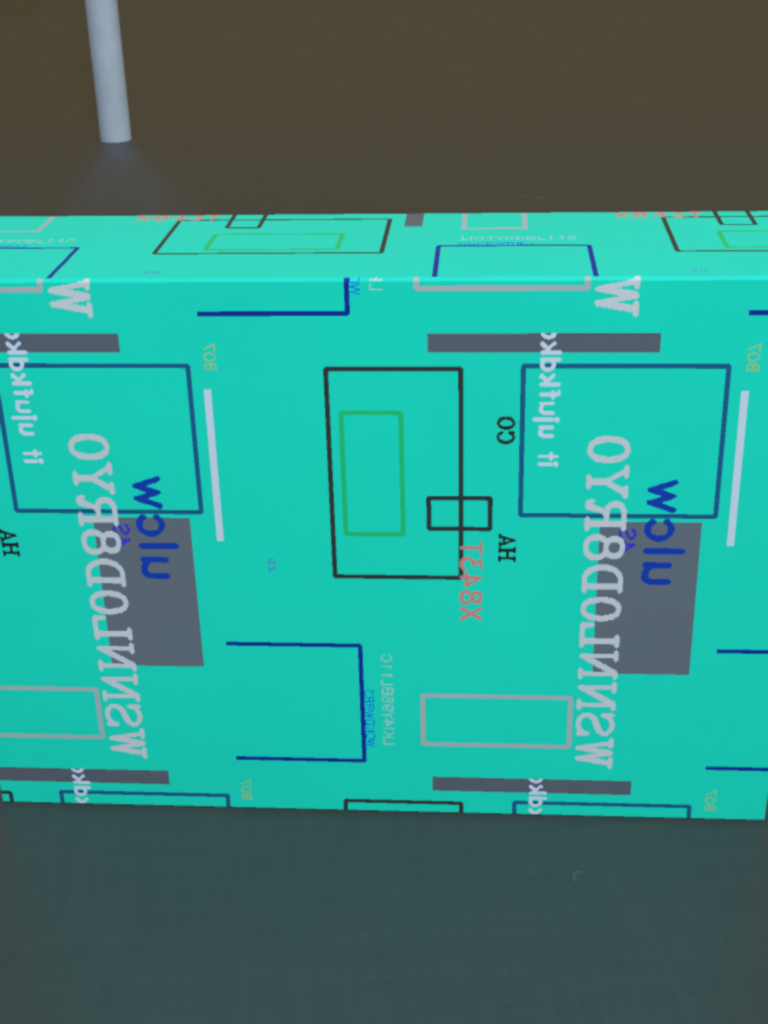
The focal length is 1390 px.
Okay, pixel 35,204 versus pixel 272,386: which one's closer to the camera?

pixel 272,386

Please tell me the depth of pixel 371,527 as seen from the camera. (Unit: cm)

35.5 centimeters

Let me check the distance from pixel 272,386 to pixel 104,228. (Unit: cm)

7.4 centimeters

